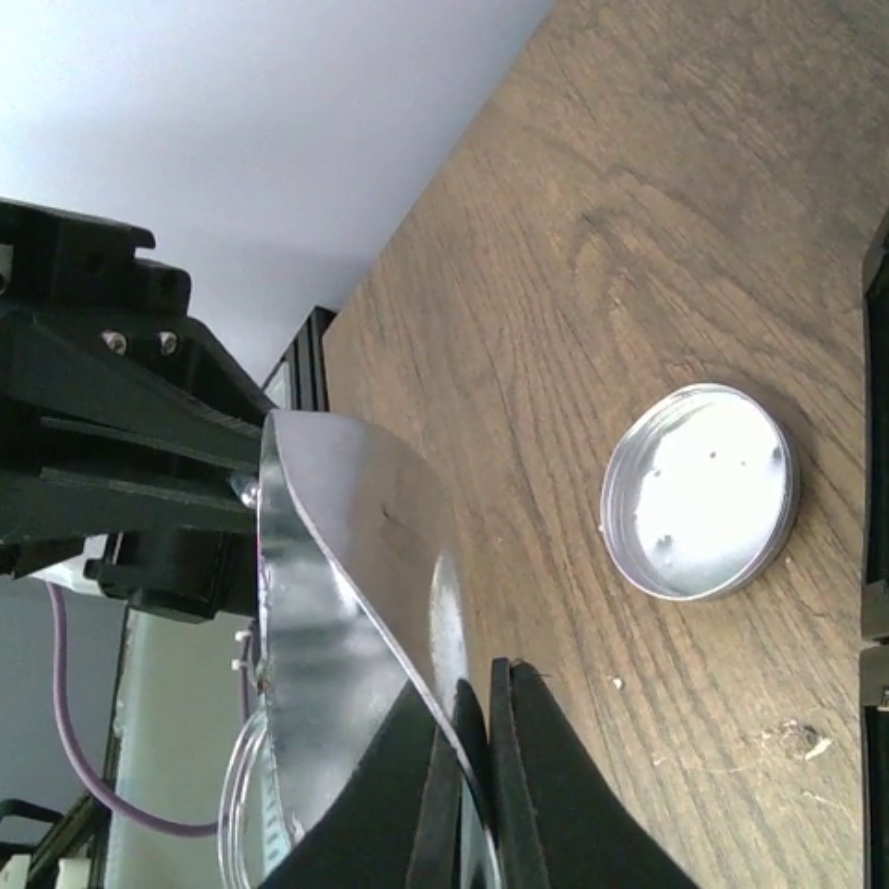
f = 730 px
Looking at this photo, what's the depth of the lid in inches?
Answer:
The depth is 11.5 in.
how much to nudge the hand left or right for the lid
[inches]
Answer:
Something like 3.6 in right.
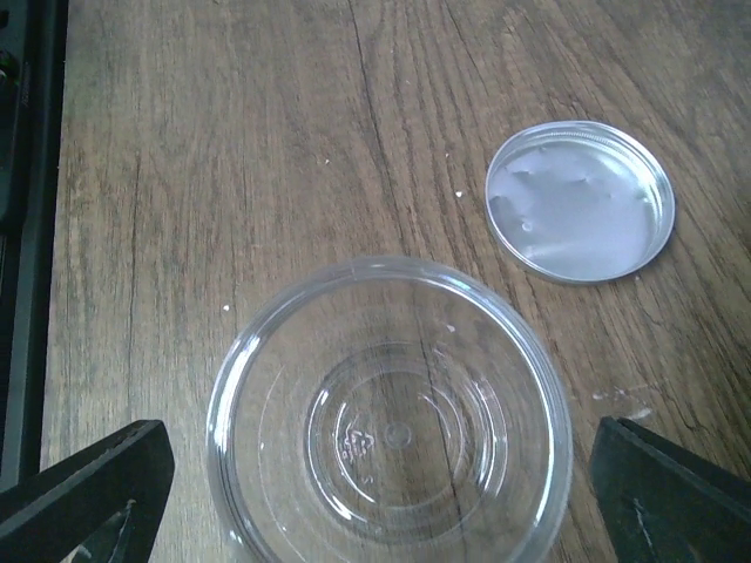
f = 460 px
Looking at this photo, what's the depth of the lid at (580, 202) in inches?
Answer:
The depth is 8.8 in.
how much to nudge the hand left or right for the lid at (580, 202)
[inches]
Answer:
Something like 3.9 in right.
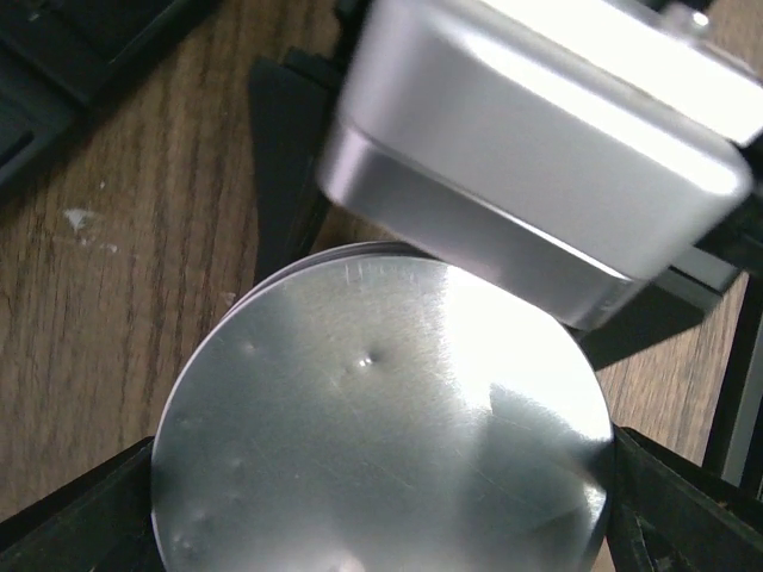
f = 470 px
Looking at this photo, what's the depth of the silver metal lid at (385, 414) in inches?
Answer:
The depth is 3.2 in.
